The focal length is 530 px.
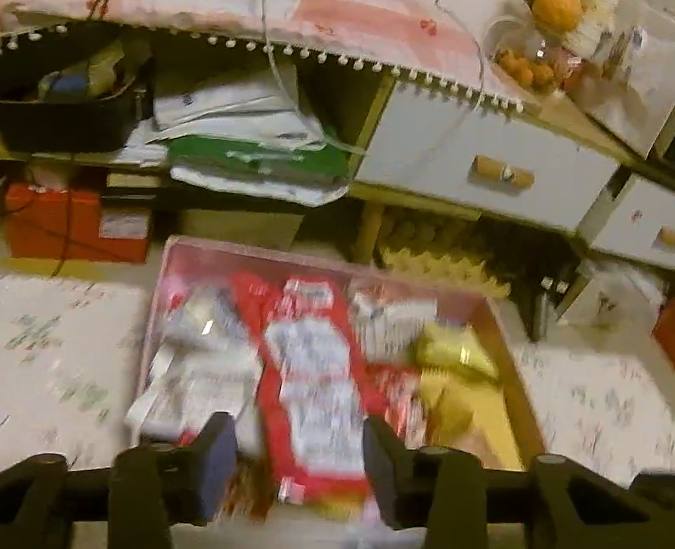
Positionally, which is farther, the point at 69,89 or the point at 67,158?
the point at 67,158

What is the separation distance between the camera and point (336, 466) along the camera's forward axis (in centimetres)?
23.2

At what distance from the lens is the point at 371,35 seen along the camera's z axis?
63.7 cm

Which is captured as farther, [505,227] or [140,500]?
[505,227]

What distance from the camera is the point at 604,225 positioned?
2.904ft

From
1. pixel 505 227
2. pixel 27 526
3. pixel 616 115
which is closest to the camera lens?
pixel 27 526

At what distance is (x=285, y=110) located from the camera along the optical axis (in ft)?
2.340

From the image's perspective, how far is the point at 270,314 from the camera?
0.975 feet

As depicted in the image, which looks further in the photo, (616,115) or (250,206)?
(616,115)

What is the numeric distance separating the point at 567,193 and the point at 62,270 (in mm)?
843

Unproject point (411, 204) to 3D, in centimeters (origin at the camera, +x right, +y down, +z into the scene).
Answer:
(11.7, -11.1, 81.7)

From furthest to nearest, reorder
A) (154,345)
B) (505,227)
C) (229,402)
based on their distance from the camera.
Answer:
(505,227)
(154,345)
(229,402)

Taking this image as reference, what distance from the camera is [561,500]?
0.077 metres

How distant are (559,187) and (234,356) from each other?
2.466ft

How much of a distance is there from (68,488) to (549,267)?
1025mm

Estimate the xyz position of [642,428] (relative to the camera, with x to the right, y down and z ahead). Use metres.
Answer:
(0.296, 0.142, 0.427)

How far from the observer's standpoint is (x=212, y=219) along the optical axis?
2.626ft

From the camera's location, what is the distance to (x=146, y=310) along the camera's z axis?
1.115ft

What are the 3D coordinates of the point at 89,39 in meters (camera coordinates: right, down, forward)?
(-0.282, -0.279, 0.519)

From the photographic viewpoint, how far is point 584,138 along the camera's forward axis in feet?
2.592

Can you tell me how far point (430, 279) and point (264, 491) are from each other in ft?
2.580

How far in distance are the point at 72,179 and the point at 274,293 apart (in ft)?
1.690

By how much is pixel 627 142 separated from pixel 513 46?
0.272 meters
